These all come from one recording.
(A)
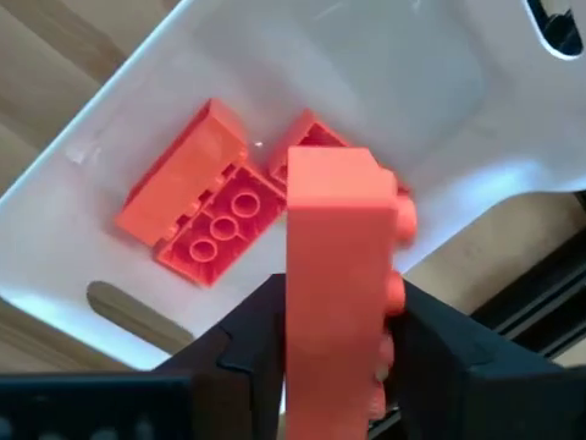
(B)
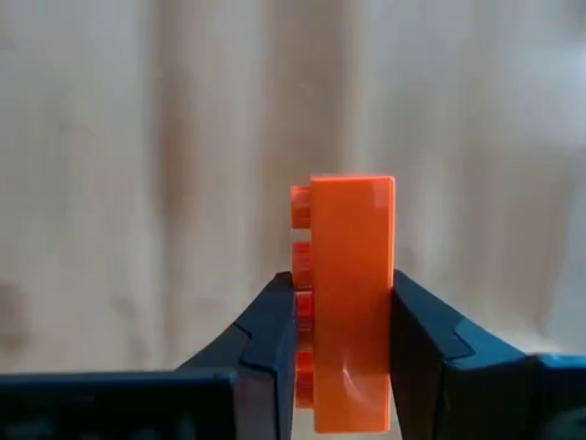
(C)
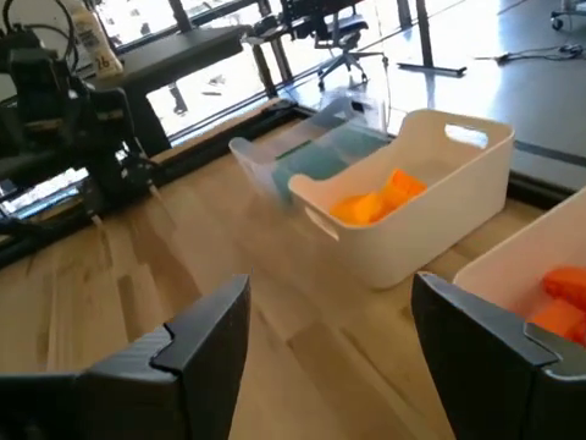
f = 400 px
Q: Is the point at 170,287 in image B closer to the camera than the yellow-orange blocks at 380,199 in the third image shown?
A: Yes.
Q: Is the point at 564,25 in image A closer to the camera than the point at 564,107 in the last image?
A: Yes.
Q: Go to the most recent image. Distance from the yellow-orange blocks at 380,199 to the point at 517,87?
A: 2607mm.
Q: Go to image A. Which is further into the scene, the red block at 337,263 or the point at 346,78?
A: The point at 346,78.
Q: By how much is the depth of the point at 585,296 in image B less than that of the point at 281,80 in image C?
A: 3534mm.
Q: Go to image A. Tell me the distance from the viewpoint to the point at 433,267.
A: 260mm.
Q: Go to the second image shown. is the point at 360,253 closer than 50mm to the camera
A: No.
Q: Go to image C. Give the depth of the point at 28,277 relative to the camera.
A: 607mm.
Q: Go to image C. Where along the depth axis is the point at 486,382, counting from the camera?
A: 71mm.
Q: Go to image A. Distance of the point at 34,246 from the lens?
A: 138mm.
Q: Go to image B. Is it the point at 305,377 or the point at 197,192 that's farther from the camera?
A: The point at 197,192.
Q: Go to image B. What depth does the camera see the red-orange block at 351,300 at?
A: 90mm.
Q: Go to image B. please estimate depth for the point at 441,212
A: 209mm.
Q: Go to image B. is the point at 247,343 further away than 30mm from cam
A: Yes.
